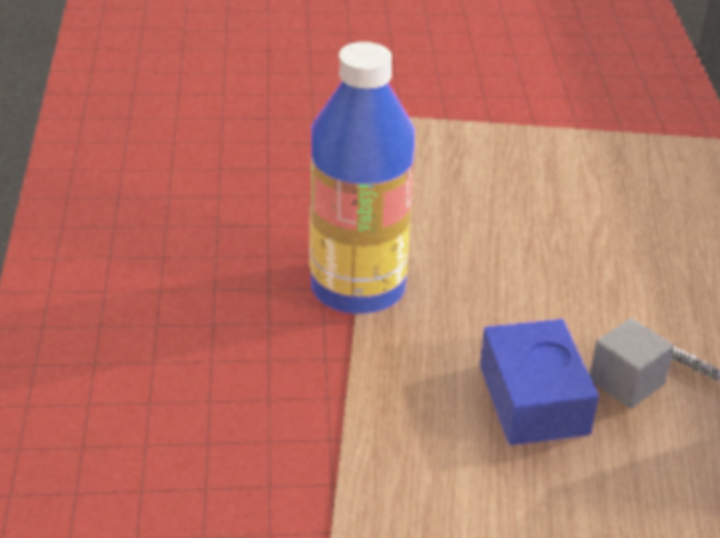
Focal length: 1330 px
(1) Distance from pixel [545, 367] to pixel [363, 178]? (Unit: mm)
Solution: 156
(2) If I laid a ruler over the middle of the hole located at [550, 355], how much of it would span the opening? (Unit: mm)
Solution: 26
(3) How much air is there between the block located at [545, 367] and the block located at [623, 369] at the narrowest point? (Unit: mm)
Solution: 13
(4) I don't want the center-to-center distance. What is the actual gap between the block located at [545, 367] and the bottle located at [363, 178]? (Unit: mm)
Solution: 77
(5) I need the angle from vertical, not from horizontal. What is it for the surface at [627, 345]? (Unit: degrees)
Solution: 89
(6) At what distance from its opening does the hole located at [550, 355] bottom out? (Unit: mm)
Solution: 3
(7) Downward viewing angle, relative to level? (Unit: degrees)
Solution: 38
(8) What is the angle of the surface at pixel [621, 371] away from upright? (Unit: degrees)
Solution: 1
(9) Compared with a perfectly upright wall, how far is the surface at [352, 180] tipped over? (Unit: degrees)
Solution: 0
